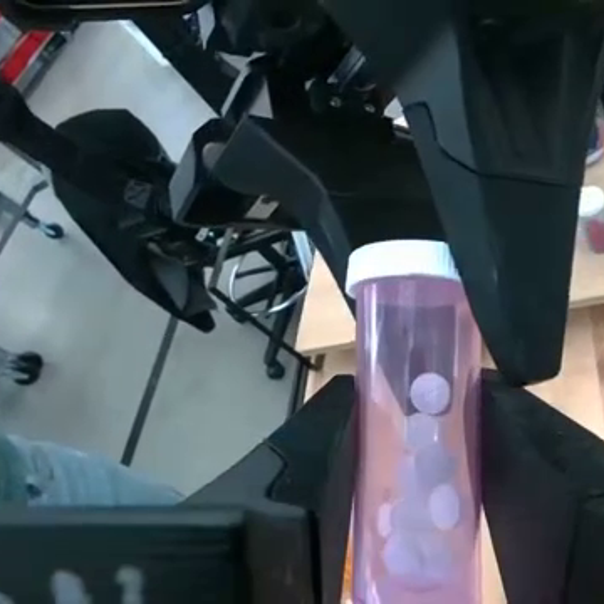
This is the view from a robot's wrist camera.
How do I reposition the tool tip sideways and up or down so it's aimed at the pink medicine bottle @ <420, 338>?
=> Right: 0.1 cm, up: 1.6 cm.
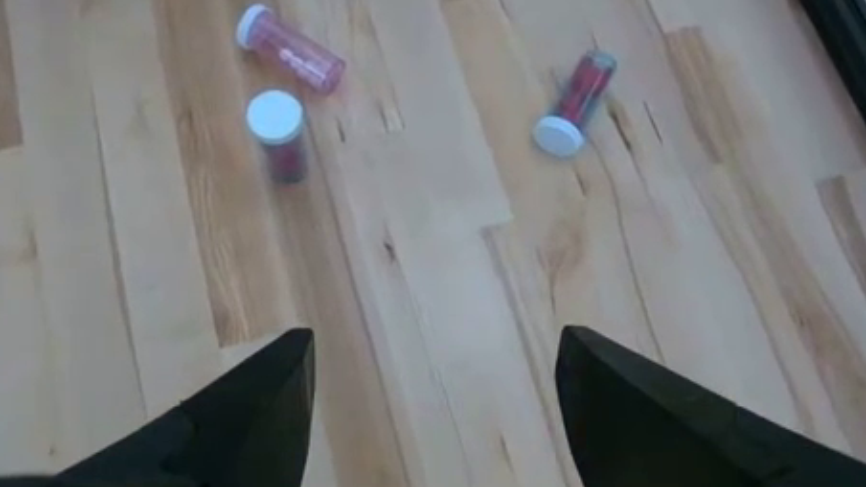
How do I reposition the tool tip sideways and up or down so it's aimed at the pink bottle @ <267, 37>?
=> Left: 7.8 cm, up: 4.4 cm.
